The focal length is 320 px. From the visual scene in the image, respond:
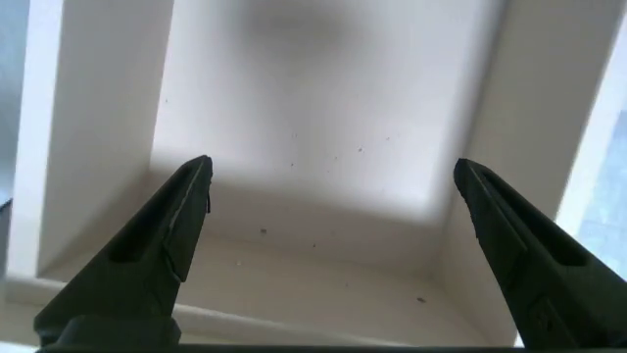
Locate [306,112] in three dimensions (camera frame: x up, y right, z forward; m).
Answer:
(0.061, -0.005, 0.310)

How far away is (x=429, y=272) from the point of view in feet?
1.121

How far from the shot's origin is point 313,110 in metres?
0.309

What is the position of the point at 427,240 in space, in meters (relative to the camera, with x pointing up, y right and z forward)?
(-0.068, 0.120, 0.334)

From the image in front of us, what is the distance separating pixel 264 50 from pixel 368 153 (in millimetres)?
138

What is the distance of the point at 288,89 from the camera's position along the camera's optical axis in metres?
0.304

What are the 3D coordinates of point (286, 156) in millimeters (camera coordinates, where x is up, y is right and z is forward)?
(19, -25, 317)

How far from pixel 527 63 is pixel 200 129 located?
29.0 cm

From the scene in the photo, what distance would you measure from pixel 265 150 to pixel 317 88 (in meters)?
0.077

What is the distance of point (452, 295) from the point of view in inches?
11.87

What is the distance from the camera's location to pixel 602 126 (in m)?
0.197

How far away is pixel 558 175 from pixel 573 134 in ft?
0.088

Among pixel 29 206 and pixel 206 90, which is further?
pixel 206 90

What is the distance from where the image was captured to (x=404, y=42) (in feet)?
0.964

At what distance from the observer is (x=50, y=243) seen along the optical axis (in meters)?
0.217

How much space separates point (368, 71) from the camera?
0.976 feet

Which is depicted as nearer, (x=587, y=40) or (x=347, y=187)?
(x=587, y=40)

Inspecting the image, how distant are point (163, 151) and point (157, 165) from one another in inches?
0.61

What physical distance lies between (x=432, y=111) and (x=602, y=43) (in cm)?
13.0

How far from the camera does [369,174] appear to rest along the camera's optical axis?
12.71 inches

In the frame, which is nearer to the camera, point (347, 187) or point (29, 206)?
point (29, 206)
